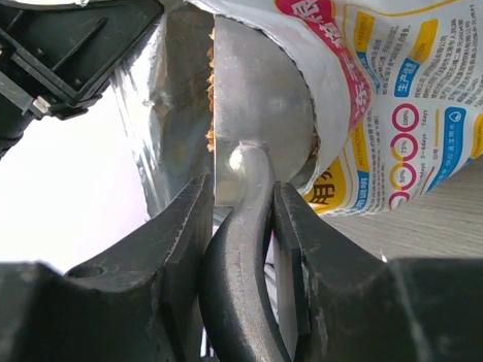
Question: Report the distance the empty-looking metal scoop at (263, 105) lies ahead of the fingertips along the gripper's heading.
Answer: about 1.2 in

